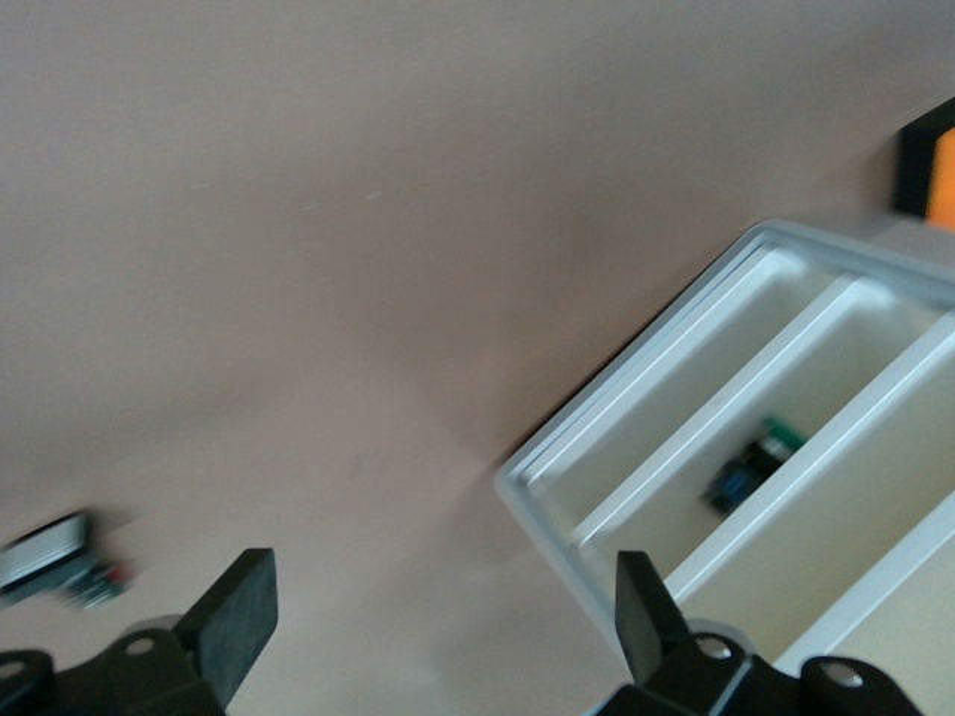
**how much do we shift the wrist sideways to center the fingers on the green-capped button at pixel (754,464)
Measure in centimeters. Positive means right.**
20.2

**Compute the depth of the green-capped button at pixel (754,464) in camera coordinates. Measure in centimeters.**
40.6

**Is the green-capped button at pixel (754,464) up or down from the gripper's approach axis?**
down

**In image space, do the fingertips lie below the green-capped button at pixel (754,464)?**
yes

